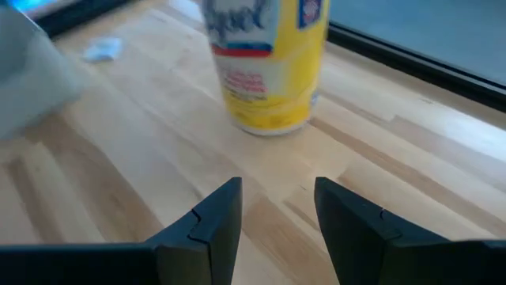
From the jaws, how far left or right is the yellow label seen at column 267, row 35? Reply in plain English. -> Relative to the jaws, the side-to-side position of the yellow label seen at column 267, row 35 is 0.4 cm left.
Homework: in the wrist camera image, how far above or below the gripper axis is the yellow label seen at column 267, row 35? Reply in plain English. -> On the wrist cam picture, the yellow label seen at column 267, row 35 is away from where the fingers aim, vertically, by 6.3 cm up.
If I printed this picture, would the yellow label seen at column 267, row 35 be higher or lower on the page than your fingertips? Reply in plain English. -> In the picture, the yellow label seen at column 267, row 35 appears higher than the fingertips.
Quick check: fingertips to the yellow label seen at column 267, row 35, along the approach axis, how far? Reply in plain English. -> Looking down the gripper's axis, the fingertips are behind the yellow label seen at column 267, row 35 by 9.9 cm.
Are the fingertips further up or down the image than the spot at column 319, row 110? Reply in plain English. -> The fingertips are further down in the image.
